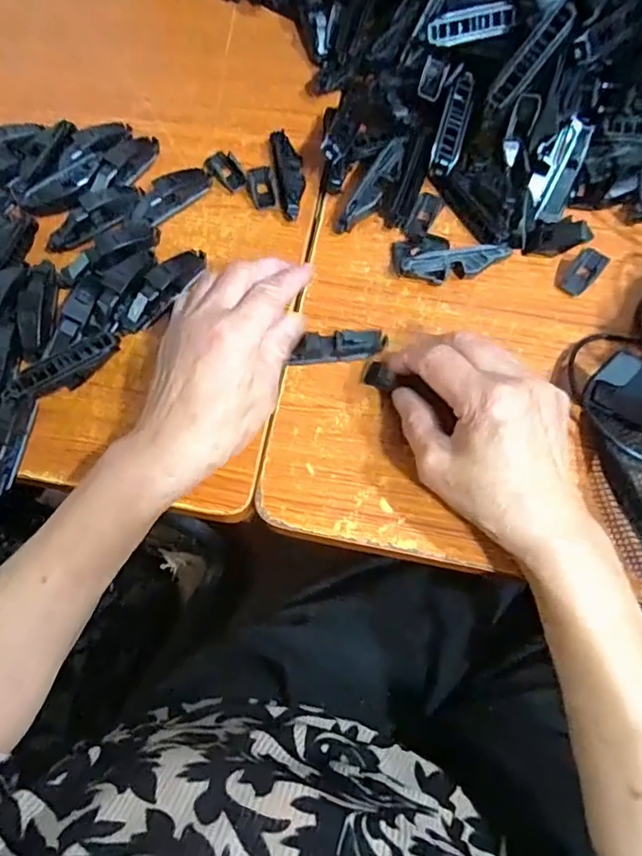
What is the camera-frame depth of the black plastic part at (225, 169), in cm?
44.7
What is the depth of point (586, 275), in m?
0.400
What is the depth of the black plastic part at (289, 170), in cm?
43.7
